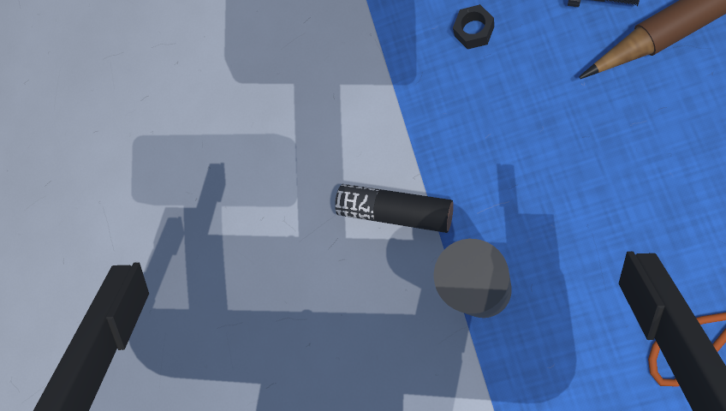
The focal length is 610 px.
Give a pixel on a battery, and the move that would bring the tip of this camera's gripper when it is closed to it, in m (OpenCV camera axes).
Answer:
(395,207), offset (0.010, -0.014, 0.128)

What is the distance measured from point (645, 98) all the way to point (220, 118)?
0.20 meters

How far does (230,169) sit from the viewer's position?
11.79 inches

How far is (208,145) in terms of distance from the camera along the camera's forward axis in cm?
30.5

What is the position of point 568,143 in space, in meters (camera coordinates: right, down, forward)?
(0.088, -0.027, 0.262)

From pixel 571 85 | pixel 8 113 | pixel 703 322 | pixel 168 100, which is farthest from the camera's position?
pixel 8 113

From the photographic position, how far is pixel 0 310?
1.037 ft

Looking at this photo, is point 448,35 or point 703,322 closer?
point 703,322

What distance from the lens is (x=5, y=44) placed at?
351 millimetres

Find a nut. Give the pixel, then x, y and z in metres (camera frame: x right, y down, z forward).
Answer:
[469, 17], at (0.049, -0.086, 0.280)

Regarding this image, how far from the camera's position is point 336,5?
0.995 ft

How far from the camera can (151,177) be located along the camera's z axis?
1.016ft

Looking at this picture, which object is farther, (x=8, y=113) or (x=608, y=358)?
(x=8, y=113)

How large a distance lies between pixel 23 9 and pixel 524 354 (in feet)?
1.08

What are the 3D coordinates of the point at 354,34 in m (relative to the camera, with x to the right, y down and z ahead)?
(-0.004, -0.083, 0.298)

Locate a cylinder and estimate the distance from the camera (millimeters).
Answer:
[473, 278], 197 millimeters

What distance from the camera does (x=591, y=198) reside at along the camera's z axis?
0.26 metres

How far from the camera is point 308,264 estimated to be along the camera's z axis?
0.28m

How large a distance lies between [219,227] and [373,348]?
0.311ft
